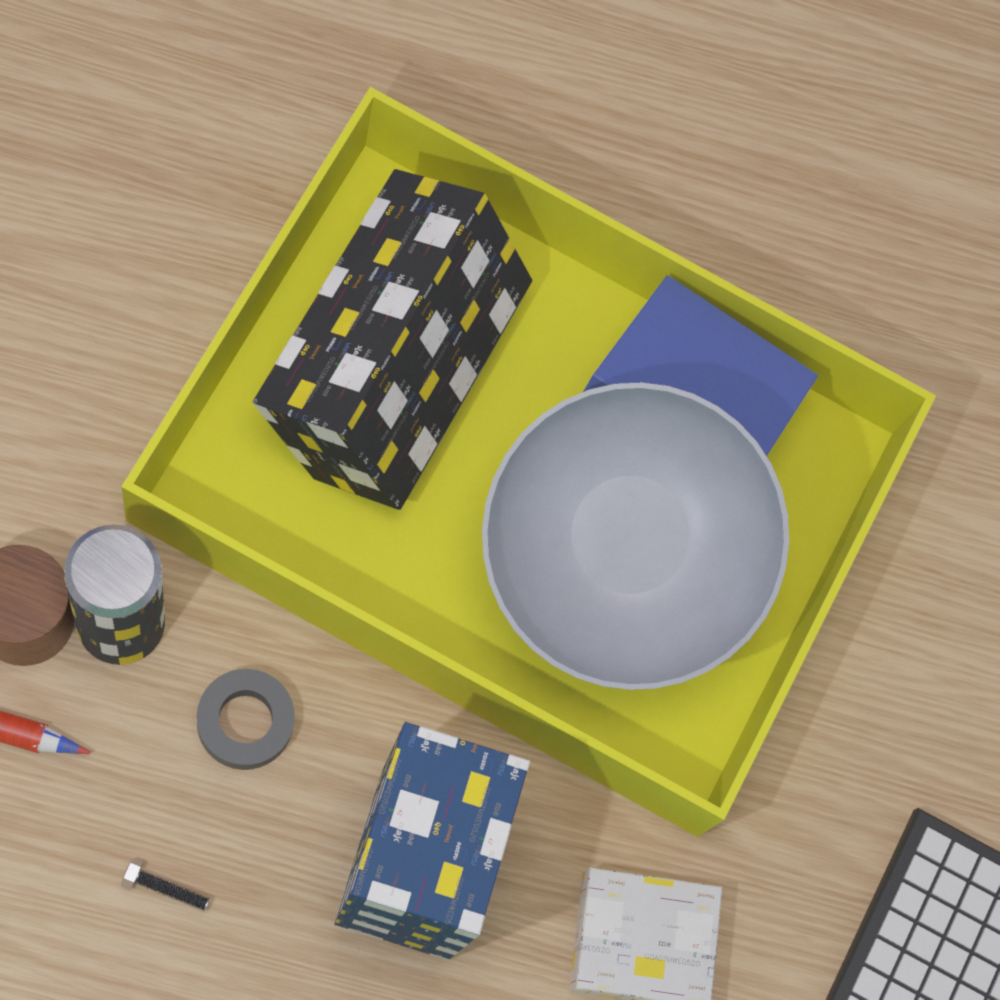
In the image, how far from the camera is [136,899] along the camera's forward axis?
4.386ft

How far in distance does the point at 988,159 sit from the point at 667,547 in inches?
15.32

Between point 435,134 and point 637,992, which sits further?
point 435,134

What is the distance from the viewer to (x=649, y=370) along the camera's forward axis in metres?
1.372

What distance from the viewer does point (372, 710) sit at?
138.6 cm

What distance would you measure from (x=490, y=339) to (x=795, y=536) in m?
0.232

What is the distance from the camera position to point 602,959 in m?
1.334

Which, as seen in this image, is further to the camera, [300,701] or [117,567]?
[300,701]

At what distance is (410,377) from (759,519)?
22.3cm

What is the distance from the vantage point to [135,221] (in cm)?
145.4

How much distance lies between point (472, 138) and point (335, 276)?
0.187 metres

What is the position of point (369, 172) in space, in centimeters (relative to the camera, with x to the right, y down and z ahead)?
(-8.5, -21.3, 148.0)

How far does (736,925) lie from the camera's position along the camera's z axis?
137.7 cm

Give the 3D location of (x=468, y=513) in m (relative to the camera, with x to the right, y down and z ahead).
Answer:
(-0.020, 0.008, 1.425)

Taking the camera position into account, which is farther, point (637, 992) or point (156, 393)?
point (156, 393)

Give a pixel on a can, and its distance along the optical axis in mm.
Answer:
(116, 593), 1250 mm

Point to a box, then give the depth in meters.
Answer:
(395, 338), 1.329 meters

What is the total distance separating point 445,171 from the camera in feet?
4.789

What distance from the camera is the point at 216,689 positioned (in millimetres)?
1358
